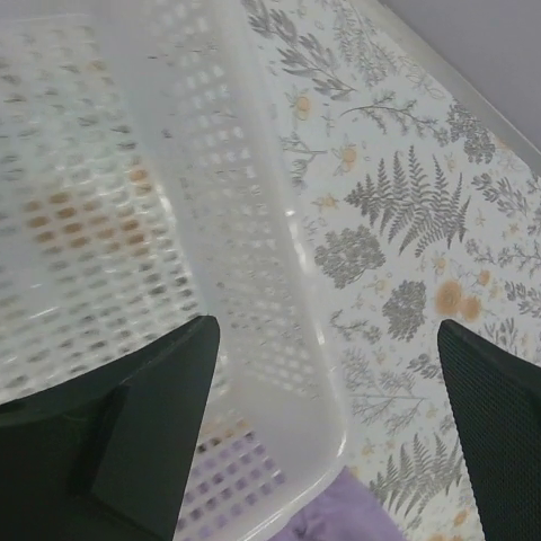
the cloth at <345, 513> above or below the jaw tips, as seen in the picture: below
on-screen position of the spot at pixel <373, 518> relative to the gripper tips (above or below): below
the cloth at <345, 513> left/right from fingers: right by 0.017 meters
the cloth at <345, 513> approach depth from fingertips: 0.009 meters
